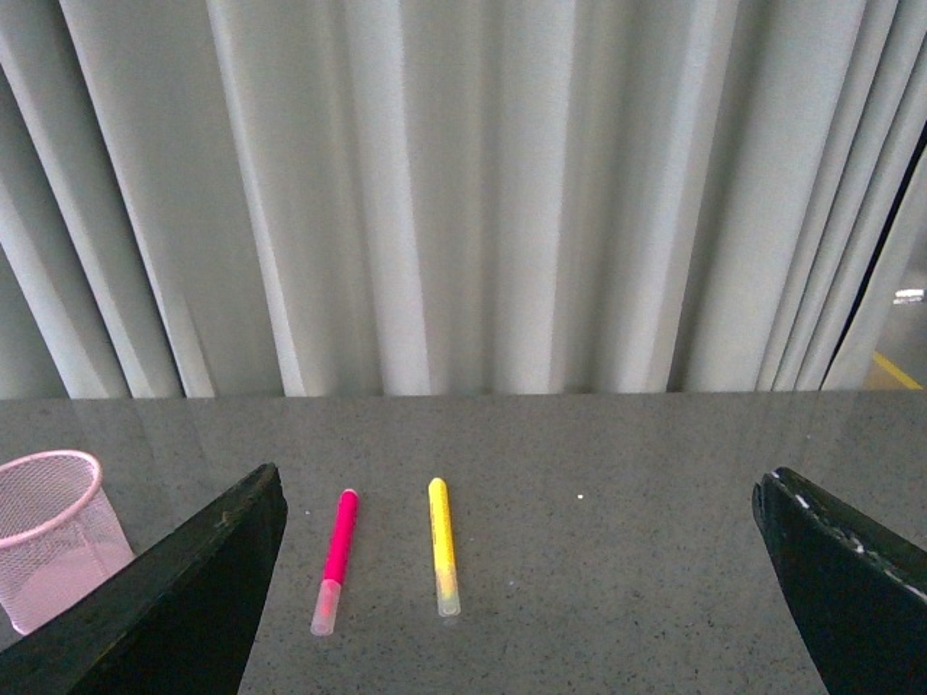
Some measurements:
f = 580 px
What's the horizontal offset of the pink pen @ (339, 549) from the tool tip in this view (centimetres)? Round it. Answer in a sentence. The lateral move that lines the hand up with the pink pen @ (339, 549) is 11 cm to the left.
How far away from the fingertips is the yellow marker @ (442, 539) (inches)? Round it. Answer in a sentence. The gap from the gripper tips to the yellow marker @ (442, 539) is around 15 in.
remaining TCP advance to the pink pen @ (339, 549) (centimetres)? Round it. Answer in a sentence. Ignoring sideways offset, the pink pen @ (339, 549) is ahead of the fingertips along the approach axis by 23 cm.
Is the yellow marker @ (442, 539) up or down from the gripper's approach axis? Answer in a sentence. To aim directly at the yellow marker @ (442, 539), the end effector must shift, in its own frame, down.
